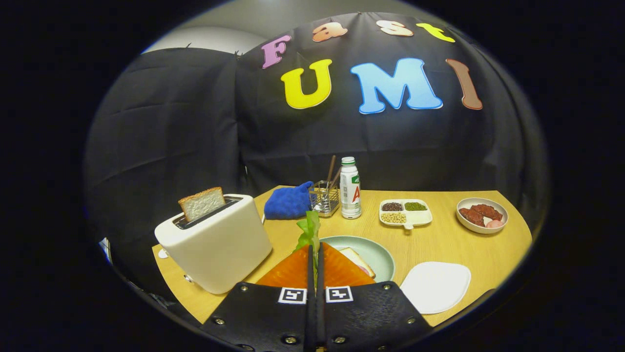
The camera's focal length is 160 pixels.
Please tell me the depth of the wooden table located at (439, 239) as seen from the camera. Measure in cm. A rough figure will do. approx. 29 centimetres
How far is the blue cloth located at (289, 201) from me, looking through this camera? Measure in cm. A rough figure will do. approx. 54 centimetres
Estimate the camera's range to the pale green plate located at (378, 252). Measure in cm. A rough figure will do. approx. 29 centimetres
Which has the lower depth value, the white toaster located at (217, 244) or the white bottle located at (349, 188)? the white toaster
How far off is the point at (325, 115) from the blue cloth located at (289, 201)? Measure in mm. approx. 486 millimetres
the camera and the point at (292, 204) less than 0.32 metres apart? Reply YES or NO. NO
